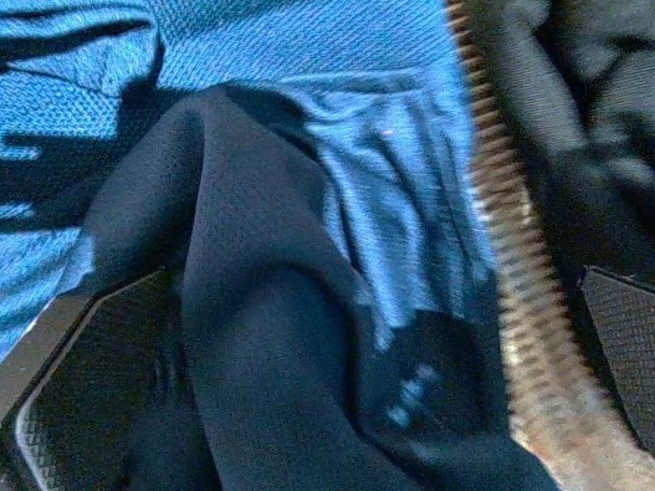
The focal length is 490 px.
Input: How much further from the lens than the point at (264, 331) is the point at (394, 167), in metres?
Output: approx. 0.039 meters
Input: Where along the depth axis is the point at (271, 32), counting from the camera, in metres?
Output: approx. 0.129 meters
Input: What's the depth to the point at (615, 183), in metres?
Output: approx. 0.139 meters
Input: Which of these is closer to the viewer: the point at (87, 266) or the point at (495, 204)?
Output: the point at (87, 266)
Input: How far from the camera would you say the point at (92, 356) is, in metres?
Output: approx. 0.080 meters
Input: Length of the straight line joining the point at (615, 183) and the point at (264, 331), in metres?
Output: approx. 0.112 meters
